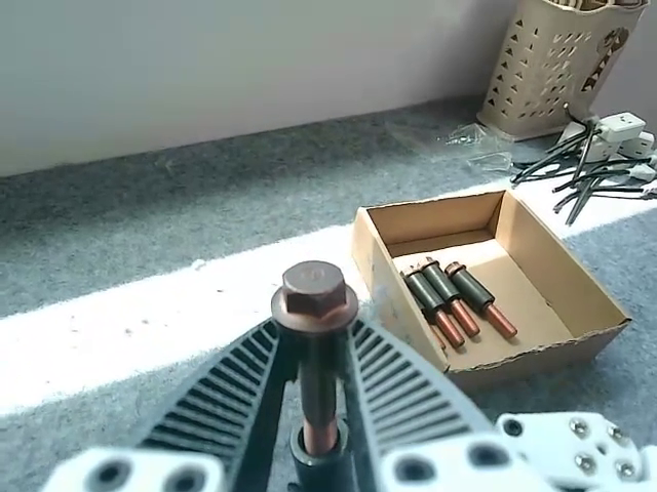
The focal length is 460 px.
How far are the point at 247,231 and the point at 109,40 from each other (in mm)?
202

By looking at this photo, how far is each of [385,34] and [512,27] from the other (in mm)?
148

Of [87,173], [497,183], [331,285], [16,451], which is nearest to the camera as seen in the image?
[331,285]

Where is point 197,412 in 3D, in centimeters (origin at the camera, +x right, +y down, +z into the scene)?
(-2.6, 3.4, 9.3)

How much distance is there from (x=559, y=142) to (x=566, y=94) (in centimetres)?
6.7

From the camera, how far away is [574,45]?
0.511 metres

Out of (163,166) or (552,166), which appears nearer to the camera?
(163,166)

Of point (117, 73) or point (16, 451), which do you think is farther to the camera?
point (117, 73)

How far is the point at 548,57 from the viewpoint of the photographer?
1.683 feet

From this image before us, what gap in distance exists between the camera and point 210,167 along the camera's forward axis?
18.81 inches

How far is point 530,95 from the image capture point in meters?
0.545

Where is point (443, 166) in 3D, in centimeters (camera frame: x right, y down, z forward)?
(13.1, -9.0, 52.5)

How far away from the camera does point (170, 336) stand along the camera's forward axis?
0.332 meters

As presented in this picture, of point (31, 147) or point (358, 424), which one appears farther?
point (31, 147)

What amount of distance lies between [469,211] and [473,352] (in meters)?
0.137

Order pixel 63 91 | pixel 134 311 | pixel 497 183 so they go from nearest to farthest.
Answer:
pixel 134 311 < pixel 63 91 < pixel 497 183

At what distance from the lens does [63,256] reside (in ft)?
1.226

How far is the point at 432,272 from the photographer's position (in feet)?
1.249

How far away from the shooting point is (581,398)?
1.092ft

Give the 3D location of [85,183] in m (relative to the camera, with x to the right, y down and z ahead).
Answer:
(-0.229, -0.058, 0.439)

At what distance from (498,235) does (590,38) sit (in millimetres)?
265

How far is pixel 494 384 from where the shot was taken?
0.322m

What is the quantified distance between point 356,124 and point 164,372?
37.8 cm
